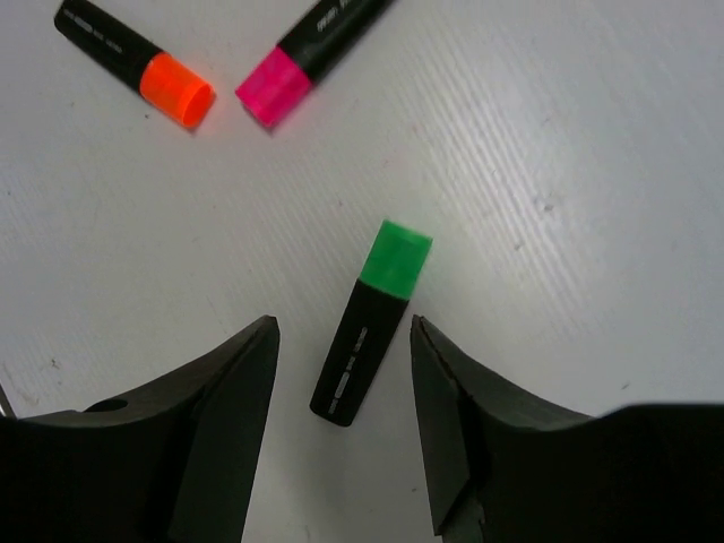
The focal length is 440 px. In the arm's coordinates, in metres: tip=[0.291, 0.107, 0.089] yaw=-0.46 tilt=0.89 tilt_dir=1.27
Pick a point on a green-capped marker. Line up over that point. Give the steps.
Green-capped marker: at (382, 289)
Where the gripper would land: (375, 311)
Error right in the image ≈ 0.003 m
Error up in the image ≈ 0.012 m
Image right, in the arm's axes = (cos(yaw), sin(yaw)) = (cos(-0.46), sin(-0.46)) = (0.896, -0.444)
Image up, in the arm's axes = (-sin(yaw), cos(yaw)) = (0.444, 0.896)
Move = error right × image right + error up × image up = 0.003 × (0.896, -0.444) + 0.012 × (0.444, 0.896) = (0.008, 0.009) m
Goal = tip + move = (0.291, 0.107) + (0.008, 0.009) = (0.299, 0.116) m
Length of the move = √(0.008² + 0.009²) = 0.012 m
Lined up to begin with (within 0.02 m)? 0.012 < 0.02, so yes
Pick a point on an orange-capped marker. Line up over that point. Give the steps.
Orange-capped marker: at (139, 62)
Where the gripper would land: (375, 311)
Error right in the image ≈ -0.127 m
Error up in the image ≈ 0.130 m
Image right, in the arm's axes = (cos(yaw), sin(yaw)) = (cos(-0.46), sin(-0.46)) = (0.896, -0.444)
Image up, in the arm's axes = (-sin(yaw), cos(yaw)) = (0.444, 0.896)
Move = error right × image right + error up × image up = -0.127 × (0.896, -0.444) + 0.130 × (0.444, 0.896) = (-0.056, 0.173) m
Goal = tip + move = (0.291, 0.107) + (-0.056, 0.173) = (0.235, 0.280) m
Length of the move = √((-0.056)² + 0.173²) = 0.182 m
Lined up to begin with (within 0.02 m)? 0.182 ≥ 0.02, so no
